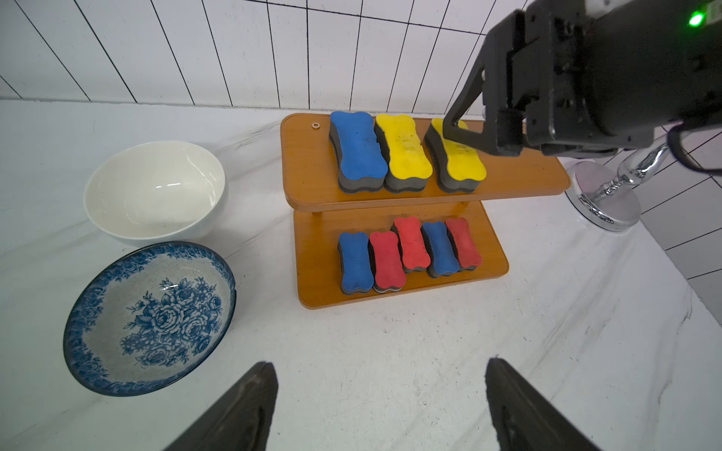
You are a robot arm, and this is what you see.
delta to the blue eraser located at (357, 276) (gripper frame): 18 mm to the left, 90 mm down, 171 mm forward
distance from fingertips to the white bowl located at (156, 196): 334 mm
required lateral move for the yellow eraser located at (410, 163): right
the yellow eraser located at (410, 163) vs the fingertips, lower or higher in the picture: higher
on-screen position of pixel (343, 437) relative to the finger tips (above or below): below
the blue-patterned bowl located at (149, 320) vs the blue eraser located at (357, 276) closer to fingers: the blue eraser
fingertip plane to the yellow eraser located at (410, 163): 142 mm
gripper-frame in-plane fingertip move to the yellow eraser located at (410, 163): 30 mm to the right, 38 mm up
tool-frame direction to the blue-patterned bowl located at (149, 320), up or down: down
